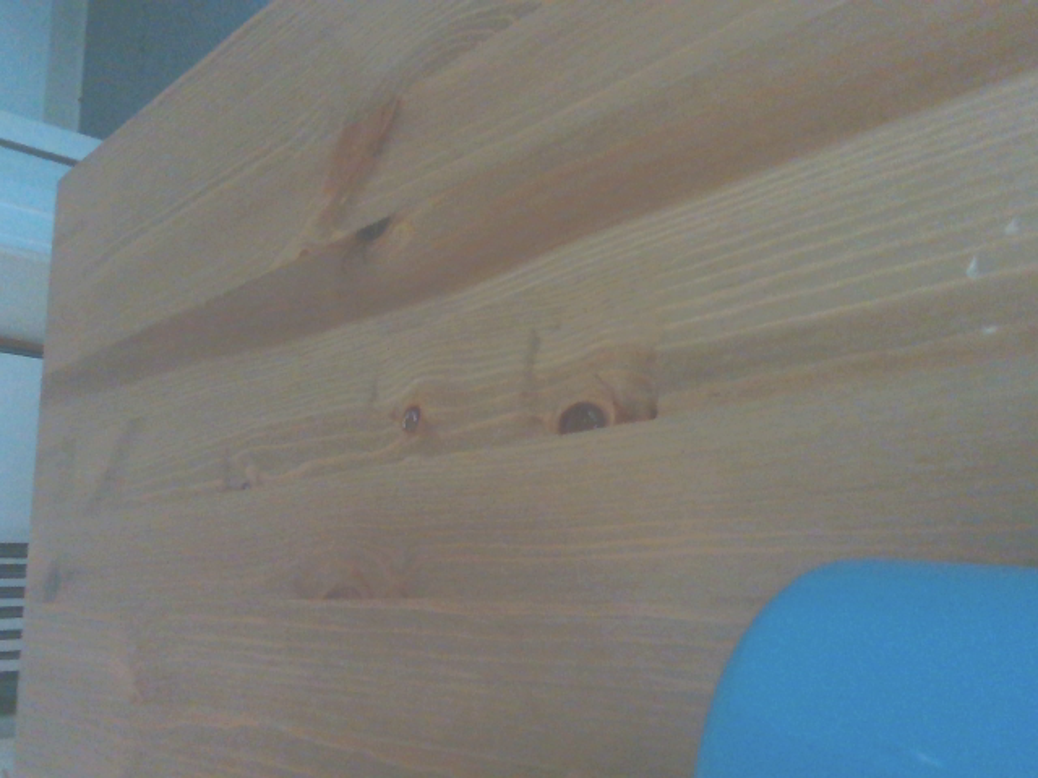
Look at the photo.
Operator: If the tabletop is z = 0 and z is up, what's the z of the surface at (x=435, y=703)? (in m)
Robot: Its height is 0.000 m.
